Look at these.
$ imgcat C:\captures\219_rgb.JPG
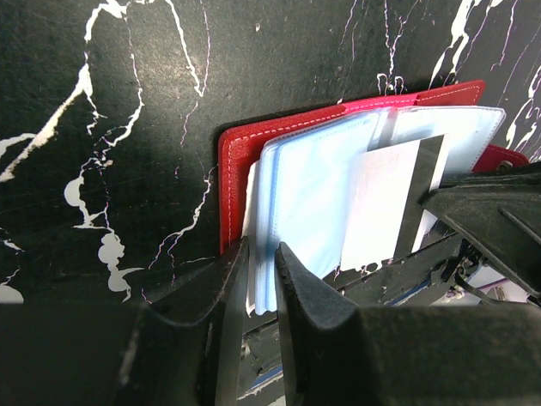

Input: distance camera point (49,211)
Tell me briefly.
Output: Depth: 0.095 metres.
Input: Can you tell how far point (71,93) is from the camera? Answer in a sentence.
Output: The camera is 0.082 metres from point (71,93).
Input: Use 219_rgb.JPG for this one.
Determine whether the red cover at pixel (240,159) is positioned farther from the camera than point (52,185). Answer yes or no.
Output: Yes
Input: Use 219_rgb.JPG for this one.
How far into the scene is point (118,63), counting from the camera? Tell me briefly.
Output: Somewhere near 0.085 metres.
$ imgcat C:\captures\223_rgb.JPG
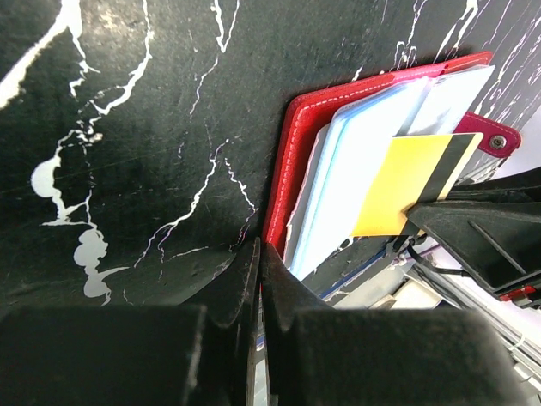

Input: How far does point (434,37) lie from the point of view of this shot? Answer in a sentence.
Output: It's 0.145 metres away.
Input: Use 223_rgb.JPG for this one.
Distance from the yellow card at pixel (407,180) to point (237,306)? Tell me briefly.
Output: Somewhere around 0.148 metres.
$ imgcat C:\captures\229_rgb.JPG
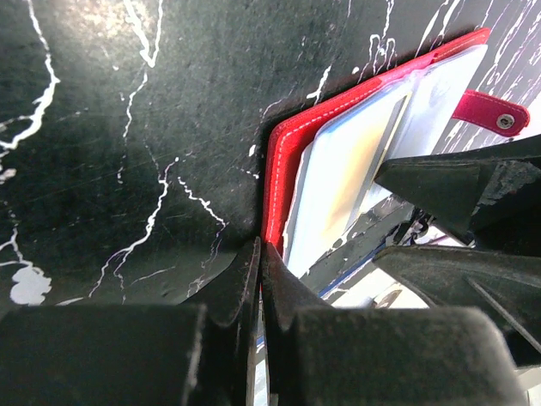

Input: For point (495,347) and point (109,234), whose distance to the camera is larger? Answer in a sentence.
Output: My answer is point (109,234).
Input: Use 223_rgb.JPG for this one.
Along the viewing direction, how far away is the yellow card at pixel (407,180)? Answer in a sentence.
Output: I'd say 0.192 metres.
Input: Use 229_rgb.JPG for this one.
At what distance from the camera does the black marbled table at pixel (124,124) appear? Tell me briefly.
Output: Roughly 0.072 metres from the viewpoint.
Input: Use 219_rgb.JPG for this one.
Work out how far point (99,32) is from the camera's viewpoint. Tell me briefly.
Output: Maybe 0.079 metres.
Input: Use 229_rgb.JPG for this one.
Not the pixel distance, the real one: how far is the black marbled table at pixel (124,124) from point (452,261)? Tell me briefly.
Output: 0.127 metres
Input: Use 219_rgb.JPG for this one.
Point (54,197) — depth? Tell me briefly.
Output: Depth: 0.093 metres.
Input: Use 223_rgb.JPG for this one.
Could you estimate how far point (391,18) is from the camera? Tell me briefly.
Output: Roughly 0.115 metres from the viewpoint.
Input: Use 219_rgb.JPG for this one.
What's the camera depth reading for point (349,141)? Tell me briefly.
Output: About 0.141 metres.
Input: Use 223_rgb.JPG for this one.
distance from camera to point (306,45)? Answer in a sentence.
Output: The depth is 0.095 metres.
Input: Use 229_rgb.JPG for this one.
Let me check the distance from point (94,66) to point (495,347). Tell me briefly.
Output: About 0.072 metres, straight-line.
